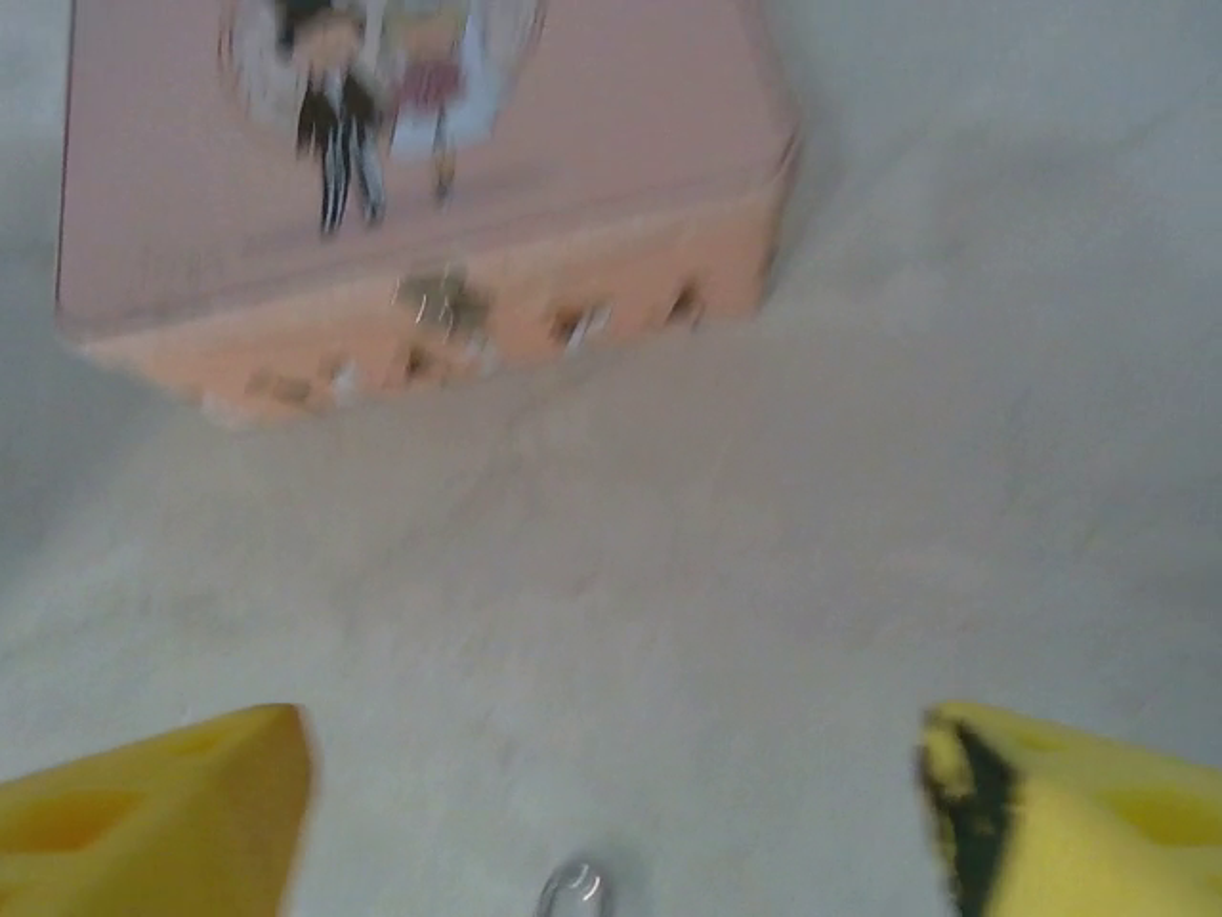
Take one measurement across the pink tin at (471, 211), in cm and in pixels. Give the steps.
True size ≈ 24.3 cm
Opposite edges: (62, 211), (781, 211)
Size in the image = 781 - 62 = 719 px
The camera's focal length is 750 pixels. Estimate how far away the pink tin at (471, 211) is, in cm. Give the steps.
Distance = focal length × true size / size in the image = 750 × 24.3 / 719 = 25.3 cm
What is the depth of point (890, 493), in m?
0.277
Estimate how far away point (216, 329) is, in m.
0.240
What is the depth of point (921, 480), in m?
0.277
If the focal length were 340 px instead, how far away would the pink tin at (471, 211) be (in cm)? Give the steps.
Distance = focal length × true size / size in the image = 340 × 24.3 / 719 = 11.5 cm
